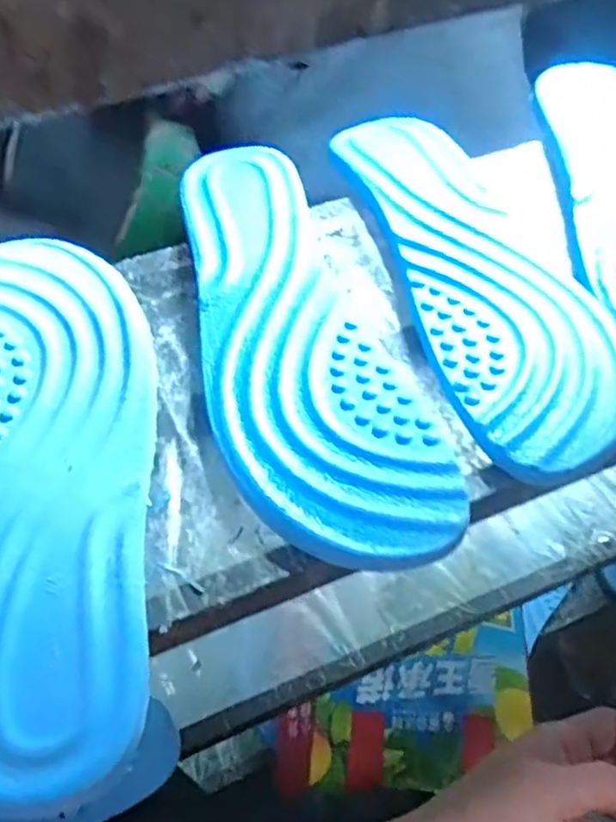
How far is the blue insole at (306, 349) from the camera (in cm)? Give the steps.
Edge pixels: (198, 158), (429, 562)
Actual span ≈ 21.3 cm
Span in the image = sqrt((429 - 198)^2 + (562 - 158)^2) = 465 px
Focal length ≈ 650 px
Distance from the camera = focal length * actual span / span in the image = 650 * 21.3 / 465 = 29.8 cm
